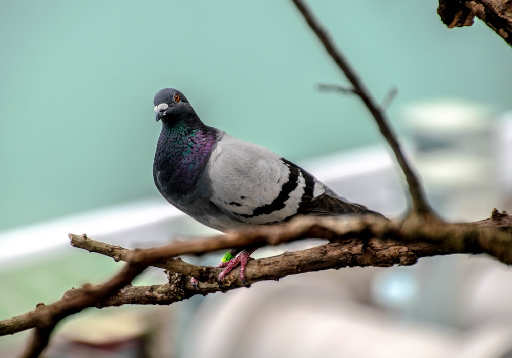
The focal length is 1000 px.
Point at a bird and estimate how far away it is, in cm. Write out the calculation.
Location: (232, 178)
Edges: (158, 139), (382, 215)
Apparent span = √((382 - 158)² + (215 - 139)²) = 237 px
Real span ≈ 27.0 cm
Distance = focal length × real span / apparent span = 1000 × 27.0 / 237 = 113.9 cm
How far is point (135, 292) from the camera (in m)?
1.053
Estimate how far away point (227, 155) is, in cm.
111.6
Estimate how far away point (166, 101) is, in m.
0.988
